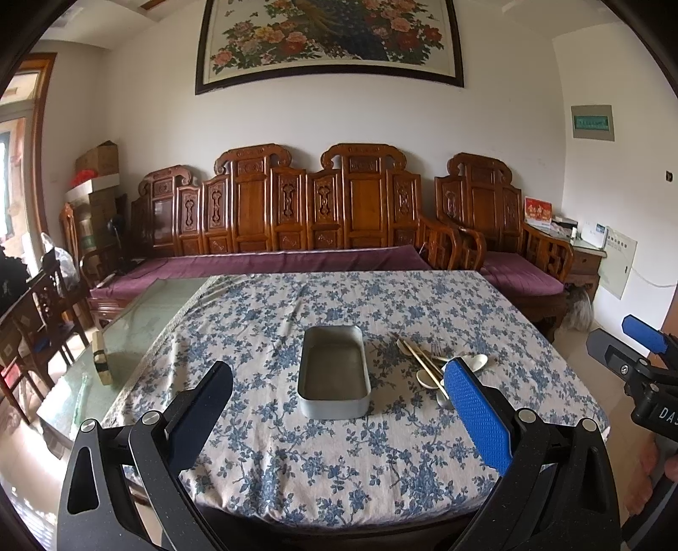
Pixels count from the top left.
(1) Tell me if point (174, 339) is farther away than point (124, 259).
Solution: No
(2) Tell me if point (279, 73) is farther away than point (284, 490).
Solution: Yes
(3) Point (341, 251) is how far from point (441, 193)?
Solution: 2.5 feet
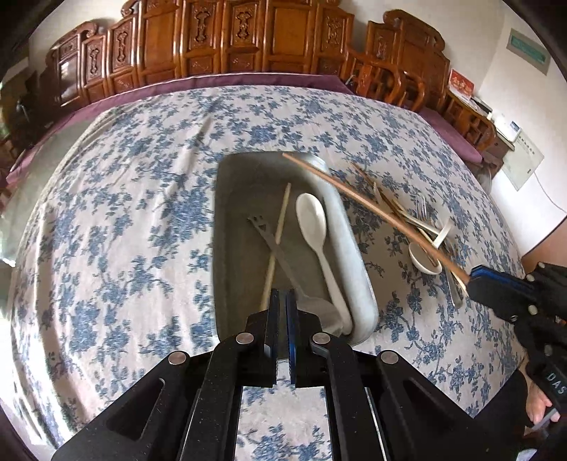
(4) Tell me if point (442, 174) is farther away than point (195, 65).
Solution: No
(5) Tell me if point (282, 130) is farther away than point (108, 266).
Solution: Yes
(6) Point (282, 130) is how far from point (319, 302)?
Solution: 1.0 feet
